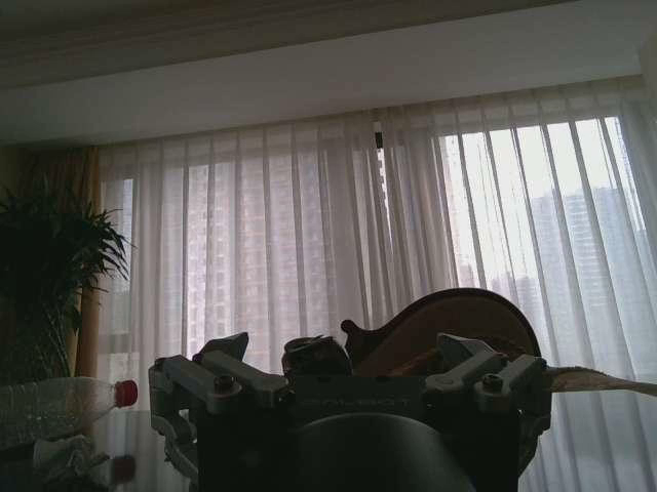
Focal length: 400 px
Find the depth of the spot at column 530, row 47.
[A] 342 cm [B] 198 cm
B
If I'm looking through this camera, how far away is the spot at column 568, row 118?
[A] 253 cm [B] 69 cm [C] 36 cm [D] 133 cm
A
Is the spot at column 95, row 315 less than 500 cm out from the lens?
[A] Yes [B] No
A
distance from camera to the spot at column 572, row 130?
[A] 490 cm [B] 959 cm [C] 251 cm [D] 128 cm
C
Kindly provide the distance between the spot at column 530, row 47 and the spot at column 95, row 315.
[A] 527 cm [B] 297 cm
B
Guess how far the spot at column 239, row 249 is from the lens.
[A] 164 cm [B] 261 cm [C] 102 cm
B
